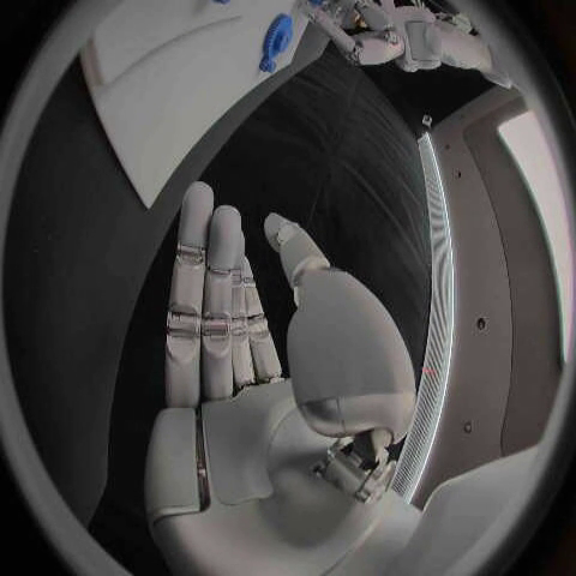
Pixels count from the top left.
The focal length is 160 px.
(1) Depth-wise, which is further back, the surface at (421, 325) or the surface at (343, 210)?
Solution: Farther: the surface at (421, 325)
(2) which is nearer, the surface at (401, 264) or the surface at (196, 130)
Solution: It looks like the surface at (196, 130) is nearer.
(3) Depth reading at the surface at (400, 136) in millimetres?
Solution: That's 1338 mm.
(4) In this picture, how far from the camera is the surface at (402, 149) in millimetres?
Solution: About 1295 mm from the camera.
